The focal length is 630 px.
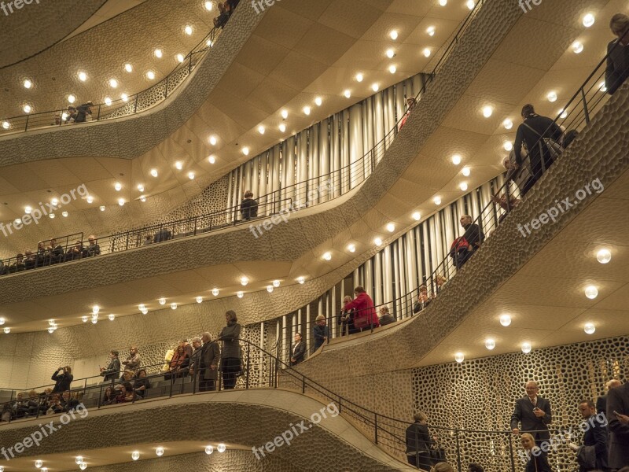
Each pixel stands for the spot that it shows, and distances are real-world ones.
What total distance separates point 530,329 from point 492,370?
1682 millimetres

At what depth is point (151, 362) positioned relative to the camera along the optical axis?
18.0 meters

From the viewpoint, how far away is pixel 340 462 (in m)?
9.58

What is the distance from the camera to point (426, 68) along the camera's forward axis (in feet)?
50.6

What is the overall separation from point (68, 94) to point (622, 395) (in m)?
19.0

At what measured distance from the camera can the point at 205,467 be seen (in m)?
14.1

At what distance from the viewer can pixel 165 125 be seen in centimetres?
1666

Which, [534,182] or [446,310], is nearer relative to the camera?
[534,182]

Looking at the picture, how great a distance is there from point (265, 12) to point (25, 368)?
43.7 ft

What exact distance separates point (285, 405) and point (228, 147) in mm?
9016

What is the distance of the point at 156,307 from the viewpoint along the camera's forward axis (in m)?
18.0

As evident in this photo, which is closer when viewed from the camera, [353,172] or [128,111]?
[353,172]

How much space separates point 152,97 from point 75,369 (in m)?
8.84

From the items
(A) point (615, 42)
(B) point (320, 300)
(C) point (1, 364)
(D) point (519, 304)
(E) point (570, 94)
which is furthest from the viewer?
(C) point (1, 364)

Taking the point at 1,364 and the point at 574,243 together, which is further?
the point at 1,364

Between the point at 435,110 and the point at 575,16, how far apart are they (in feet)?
9.31

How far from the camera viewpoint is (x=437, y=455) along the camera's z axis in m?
9.55

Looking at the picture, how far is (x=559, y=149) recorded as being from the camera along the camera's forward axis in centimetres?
749

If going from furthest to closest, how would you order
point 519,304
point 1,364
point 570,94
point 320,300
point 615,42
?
point 1,364
point 320,300
point 570,94
point 519,304
point 615,42

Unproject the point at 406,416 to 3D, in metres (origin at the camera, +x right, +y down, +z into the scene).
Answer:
(1.74, 3.40, 11.79)

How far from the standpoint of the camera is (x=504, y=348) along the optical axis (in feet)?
35.9

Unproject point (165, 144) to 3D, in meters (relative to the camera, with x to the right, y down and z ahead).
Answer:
(-4.04, -2.48, 16.97)

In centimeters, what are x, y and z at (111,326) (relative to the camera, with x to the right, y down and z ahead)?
(-608, 272, 1872)
